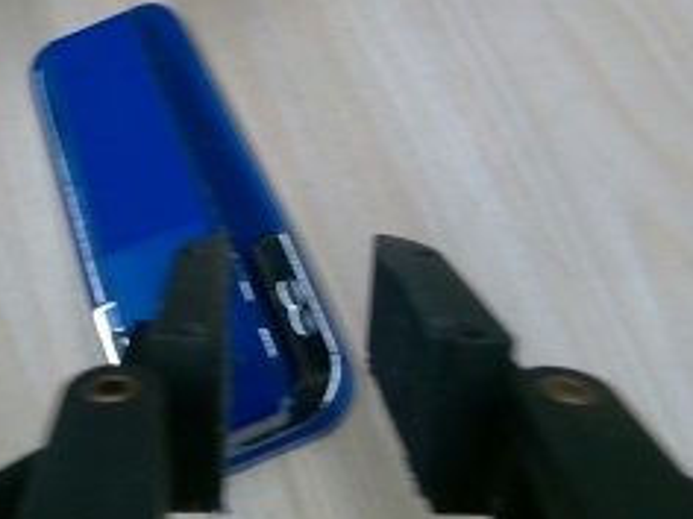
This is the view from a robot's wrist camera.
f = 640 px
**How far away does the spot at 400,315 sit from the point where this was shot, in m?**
0.088 metres.

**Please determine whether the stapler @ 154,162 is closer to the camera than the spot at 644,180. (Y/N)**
Y.

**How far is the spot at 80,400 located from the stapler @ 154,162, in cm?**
10.5 centimetres.

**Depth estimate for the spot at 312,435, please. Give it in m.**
0.155 metres.

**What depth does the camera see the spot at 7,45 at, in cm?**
19.0 centimetres.

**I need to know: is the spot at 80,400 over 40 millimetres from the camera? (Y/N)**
Y.

